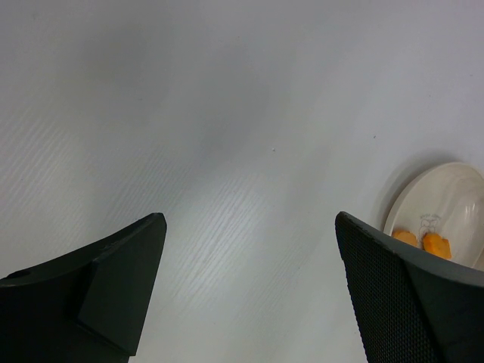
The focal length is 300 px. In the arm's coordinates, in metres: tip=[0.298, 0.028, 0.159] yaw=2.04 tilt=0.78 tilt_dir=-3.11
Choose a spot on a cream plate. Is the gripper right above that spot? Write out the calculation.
Cream plate: pixel (442, 202)
Spot straight below the gripper: (191, 177)
Offset right in the image ≈ 0.350 m
Offset up in the image ≈ -0.057 m
Image right, in the arm's axes = (cos(yaw), sin(yaw)) = (cos(2.04), sin(2.04)) = (-0.452, 0.892)
Image up, in the arm's axes = (-sin(yaw), cos(yaw)) = (-0.892, -0.452)
Move = offset right × image right + offset up × image up = 0.350 × (-0.452, 0.892) + (-0.057) × (-0.892, -0.452) = (-0.107, 0.338) m
Target = tip + move = (0.298, 0.028) + (-0.107, 0.338) = (0.191, 0.366) m
Length of the move = √((-0.107)² + 0.338²) = 0.355 m
Lined up (within 0.02 m)? 0.355 ≥ 0.02, so no
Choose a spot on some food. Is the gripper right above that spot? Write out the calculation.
Food: pixel (435, 245)
Spot straight below the gripper: (191, 177)
Offset right in the image ≈ 0.324 m
Offset up in the image ≈ -0.111 m
Image right, in the arm's axes = (cos(yaw), sin(yaw)) = (cos(2.04), sin(2.04)) = (-0.452, 0.892)
Image up, in the arm's axes = (-sin(yaw), cos(yaw)) = (-0.892, -0.452)
Move = offset right × image right + offset up × image up = 0.324 × (-0.452, 0.892) + (-0.111) × (-0.892, -0.452) = (-0.047, 0.339) m
Target = tip + move = (0.298, 0.028) + (-0.047, 0.339) = (0.251, 0.367) m
Length of the move = √((-0.047)² + 0.339²) = 0.342 m
Lined up (within 0.02 m)? 0.342 ≥ 0.02, so no
